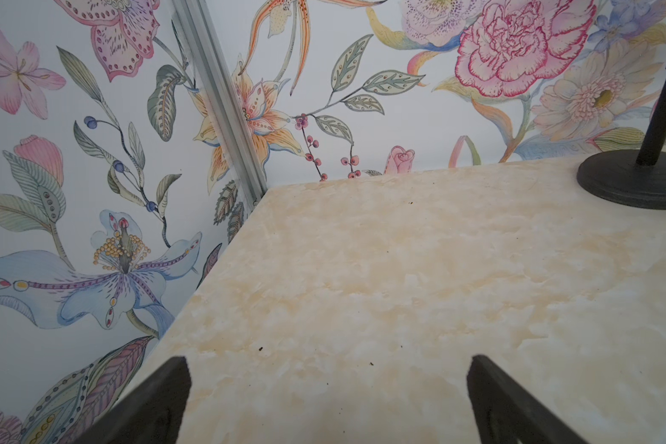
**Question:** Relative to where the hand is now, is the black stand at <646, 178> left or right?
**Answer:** Right

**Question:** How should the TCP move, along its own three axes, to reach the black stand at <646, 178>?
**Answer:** 34.2 cm right, then 2.1 cm down, then 22.8 cm forward

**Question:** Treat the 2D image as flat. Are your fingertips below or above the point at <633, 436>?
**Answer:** Above

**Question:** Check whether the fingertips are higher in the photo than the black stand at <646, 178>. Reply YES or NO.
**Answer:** NO

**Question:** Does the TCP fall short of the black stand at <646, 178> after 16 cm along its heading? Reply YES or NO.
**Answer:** YES

